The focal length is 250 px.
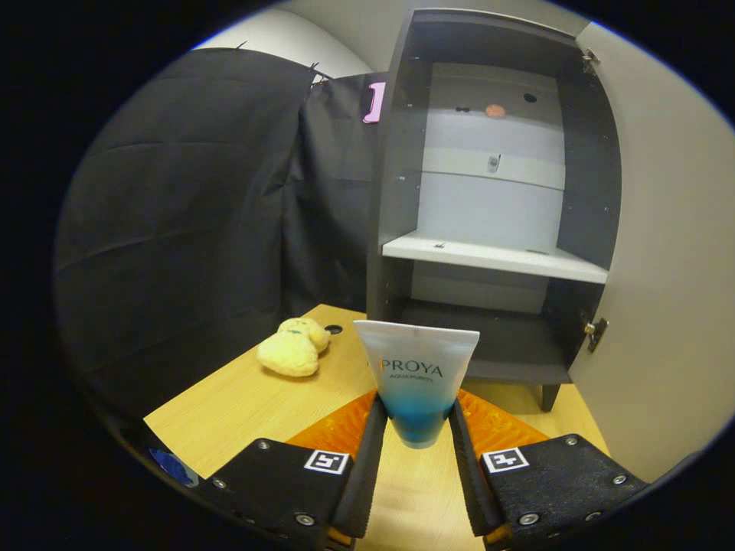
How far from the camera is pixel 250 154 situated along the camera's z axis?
78.0 centimetres

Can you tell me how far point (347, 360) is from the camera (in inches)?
21.45

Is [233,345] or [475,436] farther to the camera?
[233,345]

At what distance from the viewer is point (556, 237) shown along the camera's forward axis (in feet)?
1.513

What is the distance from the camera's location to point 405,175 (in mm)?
403

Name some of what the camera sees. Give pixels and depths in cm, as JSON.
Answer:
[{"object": "light wooden table", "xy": [246, 405], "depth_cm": 37.8}, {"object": "small dark cabinet", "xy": [490, 199], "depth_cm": 50.5}]

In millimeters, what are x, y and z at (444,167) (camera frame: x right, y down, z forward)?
(169, -297, 526)

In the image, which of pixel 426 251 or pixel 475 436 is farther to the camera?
pixel 426 251

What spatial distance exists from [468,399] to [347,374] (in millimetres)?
423

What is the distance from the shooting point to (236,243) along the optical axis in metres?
0.827

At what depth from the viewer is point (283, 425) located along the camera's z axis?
0.341 meters

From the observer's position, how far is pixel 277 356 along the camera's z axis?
1.524ft

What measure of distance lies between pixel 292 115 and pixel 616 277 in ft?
4.052

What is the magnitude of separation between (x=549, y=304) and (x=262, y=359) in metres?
0.640

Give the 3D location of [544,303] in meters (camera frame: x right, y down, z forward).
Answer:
(0.406, 0.073, 0.473)

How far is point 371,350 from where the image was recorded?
102 mm

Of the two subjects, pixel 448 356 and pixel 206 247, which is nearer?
pixel 448 356

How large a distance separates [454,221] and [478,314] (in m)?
0.255
